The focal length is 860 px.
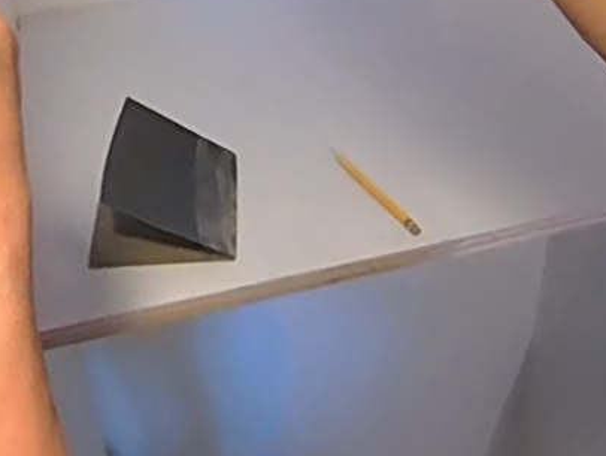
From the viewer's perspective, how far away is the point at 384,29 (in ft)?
3.674

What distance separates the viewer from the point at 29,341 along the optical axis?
0.342 m

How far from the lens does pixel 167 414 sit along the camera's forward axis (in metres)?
1.655

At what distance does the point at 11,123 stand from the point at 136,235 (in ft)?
1.100

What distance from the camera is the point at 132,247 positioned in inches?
26.78

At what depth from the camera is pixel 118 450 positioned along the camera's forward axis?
1609 mm

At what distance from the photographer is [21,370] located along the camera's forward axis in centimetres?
33.7

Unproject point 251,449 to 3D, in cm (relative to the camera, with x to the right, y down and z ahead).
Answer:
(-10.6, 45.0, 179.3)

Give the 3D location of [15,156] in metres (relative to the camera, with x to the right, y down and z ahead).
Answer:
(-0.118, -0.029, 0.351)

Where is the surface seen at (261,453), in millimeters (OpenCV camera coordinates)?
(-85, 464, 1810)

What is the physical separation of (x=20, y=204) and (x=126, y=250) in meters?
0.331

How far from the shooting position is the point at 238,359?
1.670 metres

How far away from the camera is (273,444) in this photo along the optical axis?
1808 mm

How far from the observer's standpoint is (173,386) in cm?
163.6
